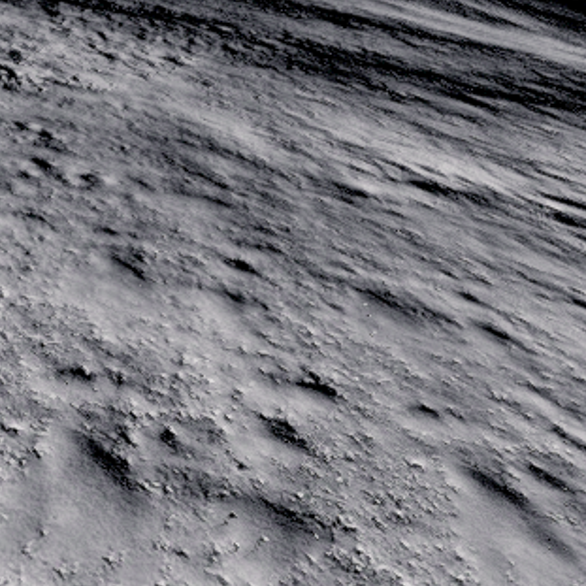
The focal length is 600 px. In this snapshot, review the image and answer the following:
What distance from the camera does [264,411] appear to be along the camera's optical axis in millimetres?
6608

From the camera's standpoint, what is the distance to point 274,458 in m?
5.97

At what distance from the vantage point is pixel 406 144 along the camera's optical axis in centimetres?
2221

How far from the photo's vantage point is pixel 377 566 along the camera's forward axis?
5.11m

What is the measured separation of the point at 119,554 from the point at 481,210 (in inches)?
569

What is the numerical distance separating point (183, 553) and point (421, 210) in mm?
12200

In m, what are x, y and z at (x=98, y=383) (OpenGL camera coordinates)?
(-2.12, -0.99, -6.30)

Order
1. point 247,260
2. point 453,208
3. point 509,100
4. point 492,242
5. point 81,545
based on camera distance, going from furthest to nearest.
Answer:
point 509,100, point 453,208, point 492,242, point 247,260, point 81,545

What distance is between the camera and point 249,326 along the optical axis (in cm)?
823

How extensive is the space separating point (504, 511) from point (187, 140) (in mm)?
12999

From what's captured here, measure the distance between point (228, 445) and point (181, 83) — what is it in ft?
66.5

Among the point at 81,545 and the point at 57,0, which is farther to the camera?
the point at 57,0

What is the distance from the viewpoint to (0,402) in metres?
5.65

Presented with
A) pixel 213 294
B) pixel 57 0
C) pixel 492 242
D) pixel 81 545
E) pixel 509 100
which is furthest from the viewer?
pixel 57 0

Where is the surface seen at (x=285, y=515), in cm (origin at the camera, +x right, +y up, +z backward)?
(-8, -203, -534)

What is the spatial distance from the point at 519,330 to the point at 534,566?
5.27m

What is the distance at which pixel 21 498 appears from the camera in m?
4.71

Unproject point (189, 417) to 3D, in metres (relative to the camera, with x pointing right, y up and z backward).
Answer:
(-1.11, -1.32, -6.19)

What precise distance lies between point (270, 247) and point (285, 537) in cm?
653

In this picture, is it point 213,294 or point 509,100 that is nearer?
point 213,294

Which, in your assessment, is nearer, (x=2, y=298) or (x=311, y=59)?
(x=2, y=298)

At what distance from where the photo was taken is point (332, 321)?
8.97 m

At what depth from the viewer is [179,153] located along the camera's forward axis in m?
15.1
